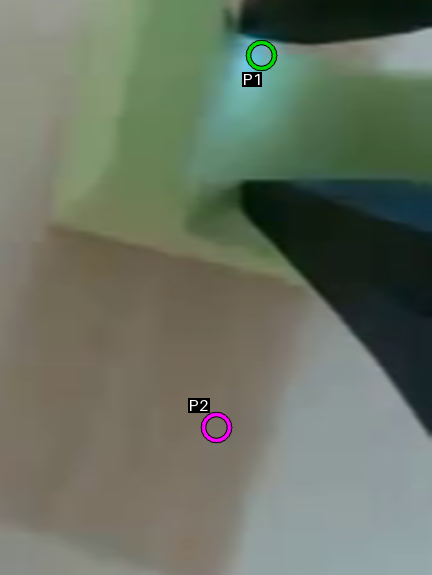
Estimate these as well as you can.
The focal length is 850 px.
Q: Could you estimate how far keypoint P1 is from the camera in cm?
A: roughly 12.8cm
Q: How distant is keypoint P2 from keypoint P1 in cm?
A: roughly 5.6cm
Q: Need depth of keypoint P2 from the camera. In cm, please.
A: roughly 12.3cm
